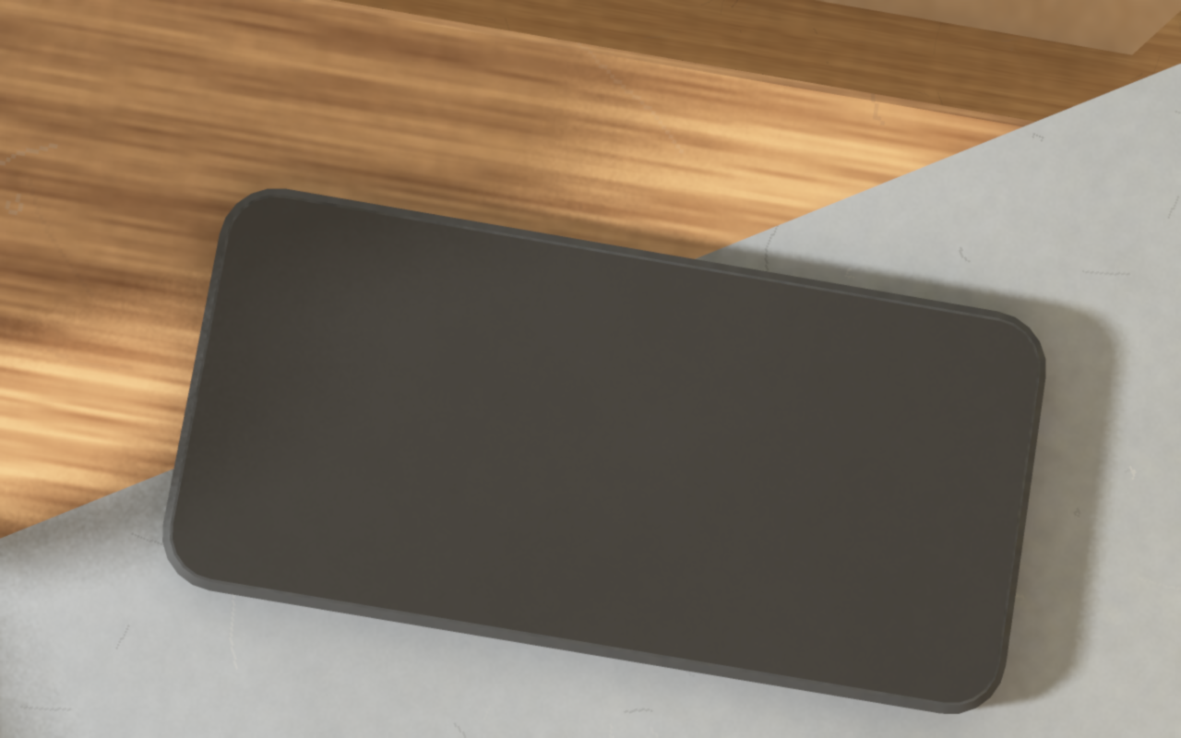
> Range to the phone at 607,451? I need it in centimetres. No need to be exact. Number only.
35
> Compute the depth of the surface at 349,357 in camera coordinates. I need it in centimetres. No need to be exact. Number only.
35
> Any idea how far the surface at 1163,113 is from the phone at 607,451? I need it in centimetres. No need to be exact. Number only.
12
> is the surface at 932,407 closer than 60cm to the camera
yes
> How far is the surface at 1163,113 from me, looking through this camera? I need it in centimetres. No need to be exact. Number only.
37
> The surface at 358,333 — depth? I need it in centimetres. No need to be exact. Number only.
36
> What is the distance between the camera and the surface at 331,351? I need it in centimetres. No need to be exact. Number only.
35
